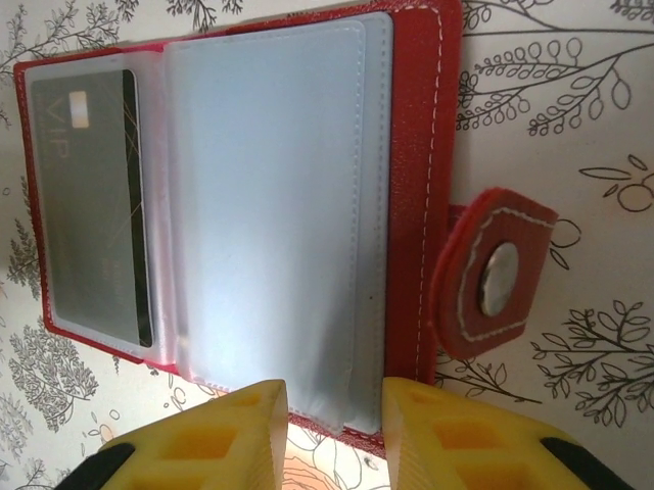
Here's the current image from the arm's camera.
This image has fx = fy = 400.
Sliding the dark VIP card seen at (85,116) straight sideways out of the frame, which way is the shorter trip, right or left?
left
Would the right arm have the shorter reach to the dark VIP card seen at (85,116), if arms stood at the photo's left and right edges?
no
